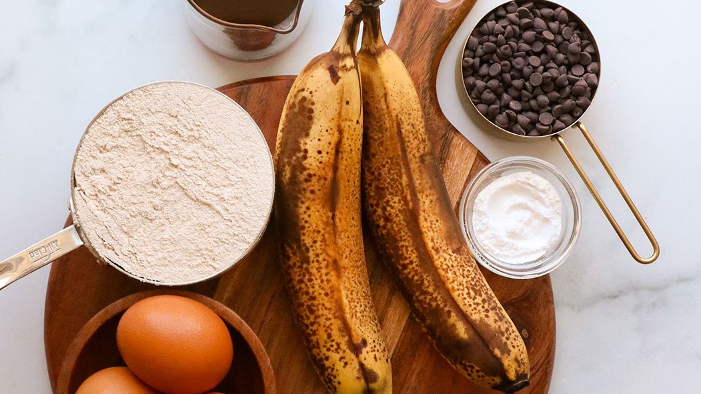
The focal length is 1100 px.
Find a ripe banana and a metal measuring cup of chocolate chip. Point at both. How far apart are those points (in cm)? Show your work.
Ripe banana: pixel (330, 226), depth ≈ 53.0 cm
Metal measuring cup of chocolate chip: pixel (539, 86), depth ≈ 56.6 cm
Offset in the image plane ≈ 13.1 cm
Depth offset = 56.6 - 53.0 = 3.6 cm
Total distance = sqrt(offset in the image plane^2 + depth offset^2) = sqrt(13.1^2 + 3.6^2) = 13.6 cm
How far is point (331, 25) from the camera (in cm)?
58.3
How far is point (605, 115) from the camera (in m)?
0.60
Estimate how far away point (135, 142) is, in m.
0.51
